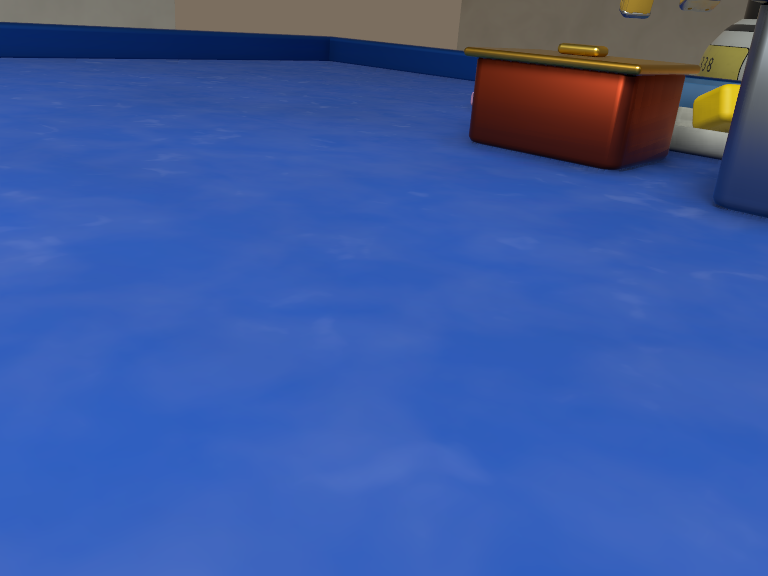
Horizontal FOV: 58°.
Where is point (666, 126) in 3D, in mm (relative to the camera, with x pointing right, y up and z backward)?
(212, 121, -516)

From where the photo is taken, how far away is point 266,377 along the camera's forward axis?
178 millimetres

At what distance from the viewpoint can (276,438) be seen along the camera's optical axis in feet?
0.501

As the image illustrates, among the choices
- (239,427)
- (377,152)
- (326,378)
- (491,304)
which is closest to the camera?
(239,427)

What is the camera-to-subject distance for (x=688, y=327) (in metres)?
0.229

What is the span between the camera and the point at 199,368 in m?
0.180

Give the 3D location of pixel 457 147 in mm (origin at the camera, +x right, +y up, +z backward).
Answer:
(56, 107, -525)

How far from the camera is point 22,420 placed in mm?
152

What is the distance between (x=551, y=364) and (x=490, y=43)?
598.1cm

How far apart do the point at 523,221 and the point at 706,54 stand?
1.115m

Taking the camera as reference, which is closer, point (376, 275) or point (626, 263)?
point (376, 275)

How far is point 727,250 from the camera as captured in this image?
317 mm

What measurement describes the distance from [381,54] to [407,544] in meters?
1.232

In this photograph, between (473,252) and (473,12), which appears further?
(473,12)

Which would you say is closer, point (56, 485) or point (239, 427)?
point (56, 485)

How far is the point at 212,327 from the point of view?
20.3 cm

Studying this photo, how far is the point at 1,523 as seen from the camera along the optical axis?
12.3 cm

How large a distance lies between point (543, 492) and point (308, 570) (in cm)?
5.2

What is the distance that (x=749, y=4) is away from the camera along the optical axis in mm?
1203

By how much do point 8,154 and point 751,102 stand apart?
1.360 ft

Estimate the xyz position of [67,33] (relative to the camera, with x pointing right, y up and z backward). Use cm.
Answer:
(-45.2, 36.4, -98.4)

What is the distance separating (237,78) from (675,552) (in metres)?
0.872

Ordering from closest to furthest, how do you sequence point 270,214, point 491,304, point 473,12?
point 491,304 < point 270,214 < point 473,12
